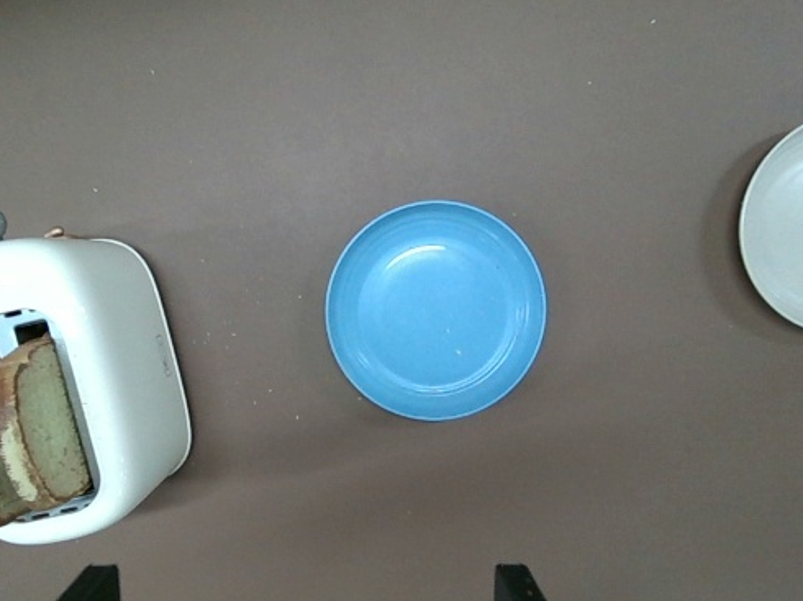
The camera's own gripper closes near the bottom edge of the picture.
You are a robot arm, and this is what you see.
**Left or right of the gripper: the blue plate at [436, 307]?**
Right.

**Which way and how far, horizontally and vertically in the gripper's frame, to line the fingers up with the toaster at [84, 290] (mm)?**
Left: 181 mm, up: 70 mm.

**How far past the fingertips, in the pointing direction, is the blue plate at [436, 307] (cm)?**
43.2 cm.

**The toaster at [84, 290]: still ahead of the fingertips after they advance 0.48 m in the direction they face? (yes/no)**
No.

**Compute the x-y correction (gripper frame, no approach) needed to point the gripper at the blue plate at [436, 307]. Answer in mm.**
Right: 90 mm, up: 53 mm.

